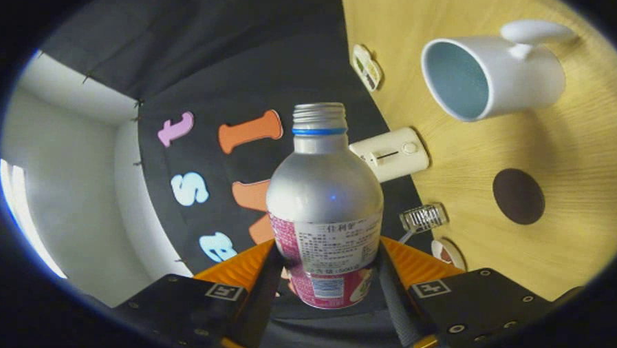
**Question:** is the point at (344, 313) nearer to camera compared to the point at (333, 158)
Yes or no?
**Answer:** no

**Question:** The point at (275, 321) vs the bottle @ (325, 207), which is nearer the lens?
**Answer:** the bottle @ (325, 207)

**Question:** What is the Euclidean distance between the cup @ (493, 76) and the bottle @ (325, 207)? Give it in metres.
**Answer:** approx. 0.108 m

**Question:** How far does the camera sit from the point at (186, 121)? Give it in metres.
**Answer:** approx. 0.818 m

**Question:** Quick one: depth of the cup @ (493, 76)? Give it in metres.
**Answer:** approx. 0.069 m

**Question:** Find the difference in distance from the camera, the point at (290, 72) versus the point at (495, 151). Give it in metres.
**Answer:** approx. 0.530 m

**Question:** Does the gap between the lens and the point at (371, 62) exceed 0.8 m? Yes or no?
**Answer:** no

